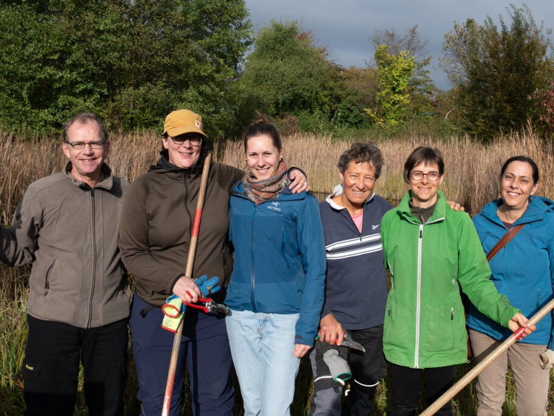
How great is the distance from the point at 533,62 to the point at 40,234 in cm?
1648

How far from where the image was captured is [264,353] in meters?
2.41

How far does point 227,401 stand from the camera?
2571 mm

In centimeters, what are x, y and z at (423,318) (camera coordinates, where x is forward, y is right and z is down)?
(244, 79, 60)

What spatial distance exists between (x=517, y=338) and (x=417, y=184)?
3.10 feet

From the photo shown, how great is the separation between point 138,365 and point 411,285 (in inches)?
62.2

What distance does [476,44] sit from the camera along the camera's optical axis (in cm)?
1760

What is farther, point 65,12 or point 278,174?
point 65,12

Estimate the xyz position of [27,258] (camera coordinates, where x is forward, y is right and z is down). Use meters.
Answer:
(2.56, -1.42, 0.29)

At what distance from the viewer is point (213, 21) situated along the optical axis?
19846 millimetres

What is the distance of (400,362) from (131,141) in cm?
935

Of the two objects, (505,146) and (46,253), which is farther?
(505,146)

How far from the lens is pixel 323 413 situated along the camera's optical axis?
8.27 ft

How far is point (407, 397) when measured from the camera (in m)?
2.56

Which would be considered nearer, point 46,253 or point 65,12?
point 46,253

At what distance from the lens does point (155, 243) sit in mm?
2465

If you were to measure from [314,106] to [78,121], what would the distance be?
27712 millimetres

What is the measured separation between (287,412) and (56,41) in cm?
1590

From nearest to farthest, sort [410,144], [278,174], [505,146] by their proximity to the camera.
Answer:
[278,174] < [505,146] < [410,144]

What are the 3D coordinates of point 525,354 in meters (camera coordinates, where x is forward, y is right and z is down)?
(2.65, 1.46, 0.86)

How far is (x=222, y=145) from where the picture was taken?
16689mm

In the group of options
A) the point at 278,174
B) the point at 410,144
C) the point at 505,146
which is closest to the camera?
the point at 278,174

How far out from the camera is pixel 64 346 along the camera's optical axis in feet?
8.10
